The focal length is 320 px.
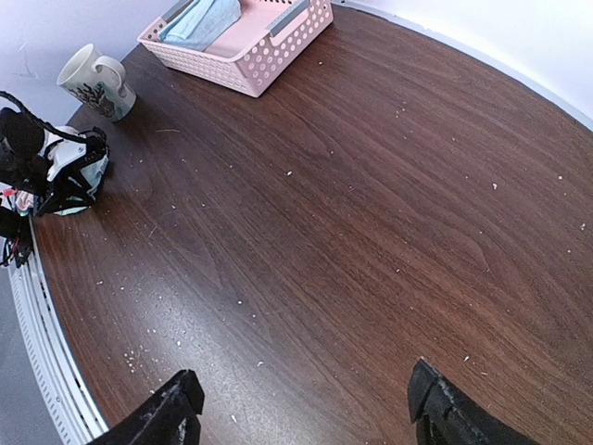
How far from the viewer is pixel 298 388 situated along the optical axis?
0.27 metres

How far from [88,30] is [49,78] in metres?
0.15

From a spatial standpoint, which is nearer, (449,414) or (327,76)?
(449,414)

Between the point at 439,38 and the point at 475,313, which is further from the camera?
the point at 439,38

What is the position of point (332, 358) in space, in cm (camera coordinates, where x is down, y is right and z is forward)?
(12.8, 2.9, 27.3)

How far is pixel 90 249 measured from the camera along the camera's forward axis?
1.346ft

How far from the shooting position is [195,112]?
0.44 meters

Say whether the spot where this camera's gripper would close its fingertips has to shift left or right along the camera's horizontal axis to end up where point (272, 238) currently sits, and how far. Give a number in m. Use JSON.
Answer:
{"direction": "left", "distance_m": 0.031}

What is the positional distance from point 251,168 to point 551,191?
347 mm

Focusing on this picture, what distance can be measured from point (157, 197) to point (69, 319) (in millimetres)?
247

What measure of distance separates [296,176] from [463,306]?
0.22 metres

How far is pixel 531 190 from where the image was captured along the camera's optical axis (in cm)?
26.8

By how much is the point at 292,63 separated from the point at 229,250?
0.921 feet

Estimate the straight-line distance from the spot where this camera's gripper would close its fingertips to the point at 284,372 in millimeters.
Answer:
209

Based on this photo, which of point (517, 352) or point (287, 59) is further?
point (287, 59)

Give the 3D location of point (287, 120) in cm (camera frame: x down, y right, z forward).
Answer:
(-12.5, -1.7, 38.0)

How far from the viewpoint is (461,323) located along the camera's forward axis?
25.0 cm

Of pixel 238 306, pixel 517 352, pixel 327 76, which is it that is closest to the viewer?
pixel 517 352

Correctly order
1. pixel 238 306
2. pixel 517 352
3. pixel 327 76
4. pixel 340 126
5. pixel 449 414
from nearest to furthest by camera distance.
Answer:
pixel 449 414 → pixel 517 352 → pixel 238 306 → pixel 340 126 → pixel 327 76

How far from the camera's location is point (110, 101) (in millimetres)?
456

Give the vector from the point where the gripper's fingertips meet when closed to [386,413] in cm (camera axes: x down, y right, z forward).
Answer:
(11.9, 7.6, 14.9)

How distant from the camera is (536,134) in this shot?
28.5 centimetres

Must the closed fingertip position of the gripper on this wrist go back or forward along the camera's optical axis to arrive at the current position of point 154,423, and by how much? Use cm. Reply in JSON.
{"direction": "back", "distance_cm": 3.1}

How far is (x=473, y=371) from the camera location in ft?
0.76

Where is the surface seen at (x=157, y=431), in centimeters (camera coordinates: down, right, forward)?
(5.4, -3.7, 6.2)

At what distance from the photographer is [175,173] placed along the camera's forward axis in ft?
1.33

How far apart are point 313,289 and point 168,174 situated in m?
0.26
